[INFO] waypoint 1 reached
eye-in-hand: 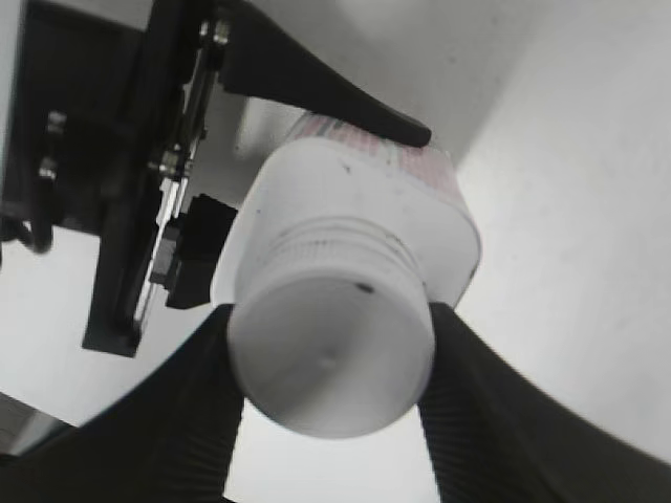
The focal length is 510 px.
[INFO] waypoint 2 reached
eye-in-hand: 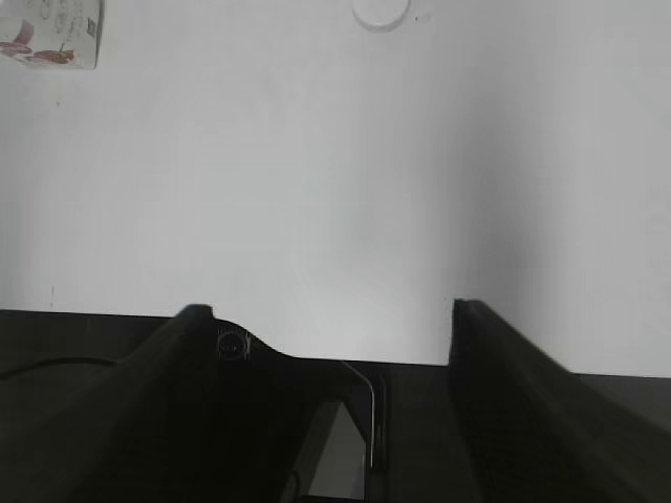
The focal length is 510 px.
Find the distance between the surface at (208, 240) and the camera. Its depth is about 36.5 cm.
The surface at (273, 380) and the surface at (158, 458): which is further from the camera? Looks like the surface at (273, 380).
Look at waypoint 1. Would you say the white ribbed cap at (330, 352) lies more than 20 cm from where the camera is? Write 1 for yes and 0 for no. 0
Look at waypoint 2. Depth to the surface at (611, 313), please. 32.8 cm, roughly.
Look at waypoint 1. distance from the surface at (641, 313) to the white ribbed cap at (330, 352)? Around 16.8 cm.
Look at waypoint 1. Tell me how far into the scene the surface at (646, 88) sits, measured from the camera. I'd estimate 17.7 cm.
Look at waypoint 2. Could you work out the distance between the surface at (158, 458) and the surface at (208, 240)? ~28.6 cm
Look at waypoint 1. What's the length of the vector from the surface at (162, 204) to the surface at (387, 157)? I'd say 8.4 cm.
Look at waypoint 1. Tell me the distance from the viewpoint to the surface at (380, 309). That's 9.1 cm.
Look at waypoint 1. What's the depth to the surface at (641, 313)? 20.8 cm.
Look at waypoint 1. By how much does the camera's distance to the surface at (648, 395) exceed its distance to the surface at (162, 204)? It's 4.9 cm deeper.
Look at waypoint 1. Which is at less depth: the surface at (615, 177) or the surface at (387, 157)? The surface at (387, 157) is the nearer one.
